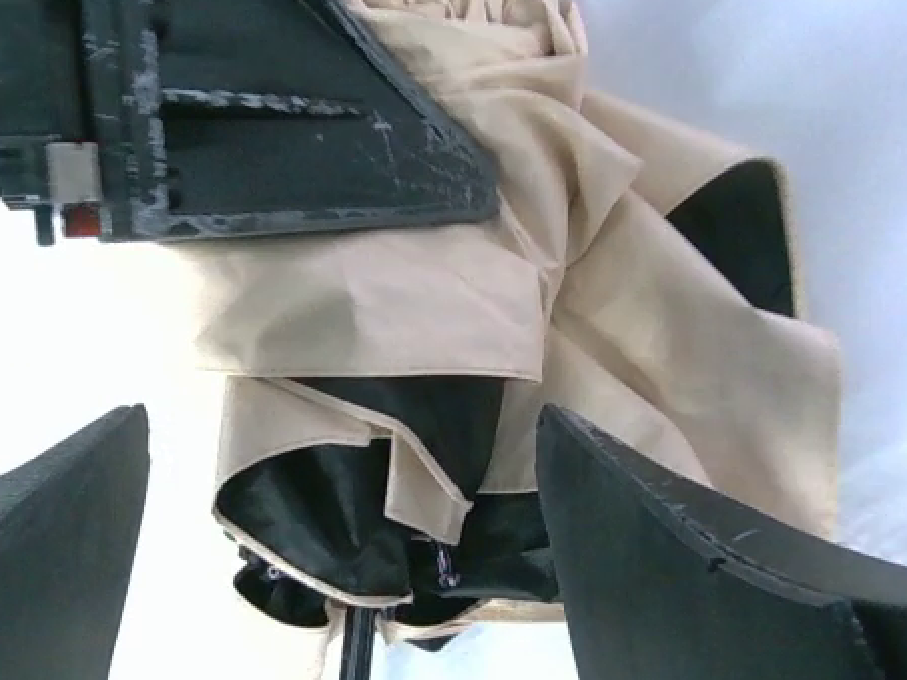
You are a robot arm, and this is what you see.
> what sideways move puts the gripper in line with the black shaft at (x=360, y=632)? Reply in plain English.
To be in line with the black shaft at (x=360, y=632), the fingertips should slide 0.004m right.
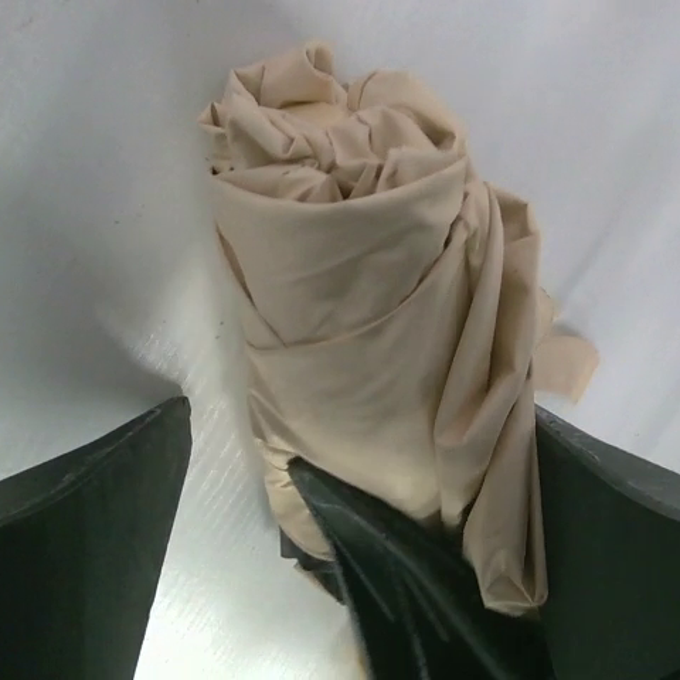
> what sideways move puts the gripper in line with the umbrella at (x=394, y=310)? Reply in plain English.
To be in line with the umbrella at (x=394, y=310), the fingertips should slide 0.013m right.
